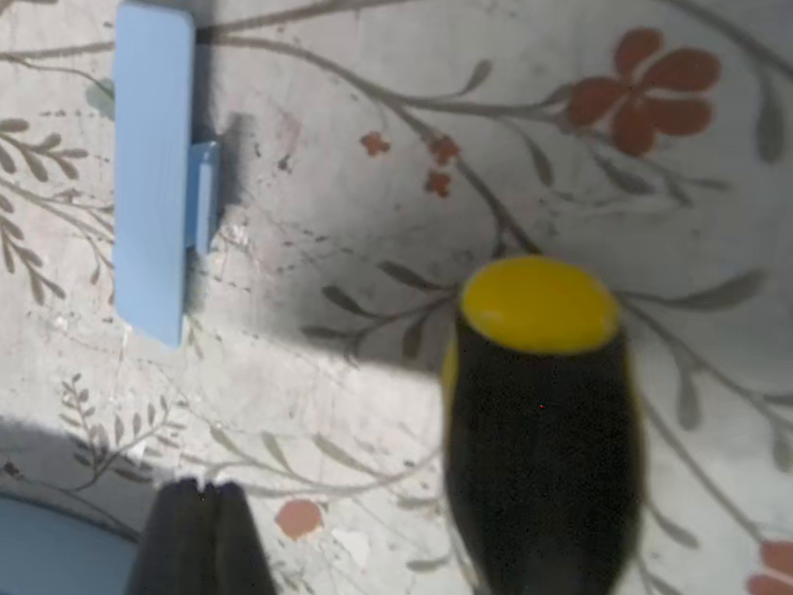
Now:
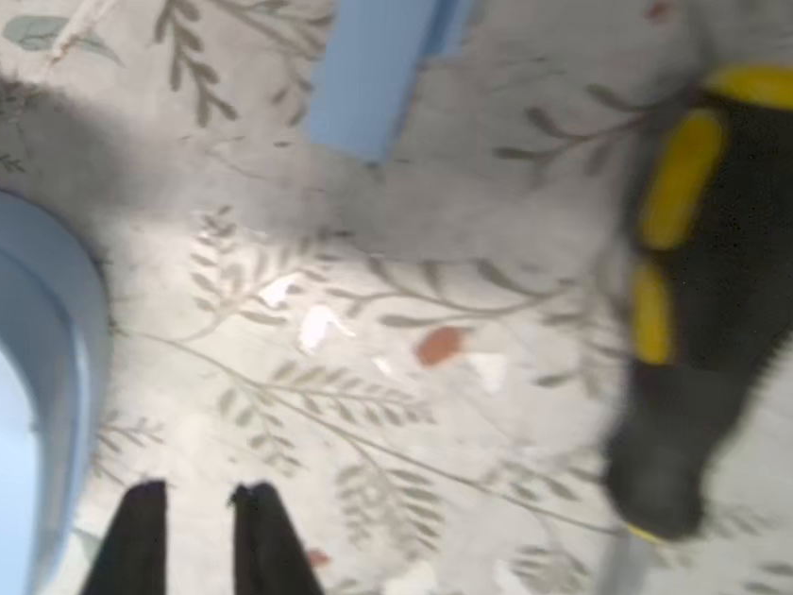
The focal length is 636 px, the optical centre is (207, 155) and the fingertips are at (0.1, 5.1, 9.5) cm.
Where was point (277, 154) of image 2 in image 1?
[105, 329]
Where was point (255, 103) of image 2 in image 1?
[76, 283]
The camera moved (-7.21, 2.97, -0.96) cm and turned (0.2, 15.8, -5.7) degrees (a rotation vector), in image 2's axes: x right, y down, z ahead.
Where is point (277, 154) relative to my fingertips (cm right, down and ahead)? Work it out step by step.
Same point in image 1: (105, 329)
Lens distortion: small
Without the rotation = (105, 329) rotated by (-0.2, -15.8, 5.7) degrees = (-108, 326)
Disparity in x = -108 - 277 = -385 px
Pixels from centre = -108 - 207 = -315 px
Depth = (focal length × move right - pixels from centre × move ahead) / disparity = (636 × (-7.21) - (-315) × (-0.96)) / (-385) = (-4585.56 - 302.4) / (-385) = -4887.96 / (-385) = 12.7 cm
Right of the camera = (x - centre x) × depth / focal length = (277 - 207) × 12.7 / 636 = 1.4 cm
Down from the camera = (y - centre y) × depth / focal length = (154 - 155) × 12.7 / 636 = 0.0 cm
From the fingertips = (right, down, depth) - fingertips = (1.4, 0.0, 12.7) - (0.1, 5.1, 9.5) = (1.3, -5.1, 3.2) cm
If I closed now, would that point be between the fingertips? no
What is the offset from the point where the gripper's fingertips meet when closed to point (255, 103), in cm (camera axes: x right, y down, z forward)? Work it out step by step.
Same point in image 1: (76, 283)
Lens distortion: small
Without the rotation = (76, 283) rotated by (-0.2, -15.8, 5.7) degrees = (-137, 275)
Disparity in x = -137 - 255 = -392 px
Pixels from centre = -137 - 207 = -344 px
Depth = (focal length × move right - pixels from centre × move ahead) / disparity = (636 × (-7.21) - (-344) × (-0.96)) / (-392) = (-4585.56 - 330.24) / (-392) = -4915.8 / (-392) = 12.5 cm
Right of the camera = (x - centre x) × depth / focal length = (255 - 207) × 12.5 / 636 = 0.9 cm
Down from the camera = (y - centre y) × depth / focal length = (103 - 155) × 12.5 / 636 = -1.0 cm
From the fingertips = (right, down, depth) - fingertips = (0.9, -1.0, 12.5) - (0.1, 5.1, 9.5) = (0.8, -6.1, 3.0) cm
If I closed now, would that point be between the fingertips? no
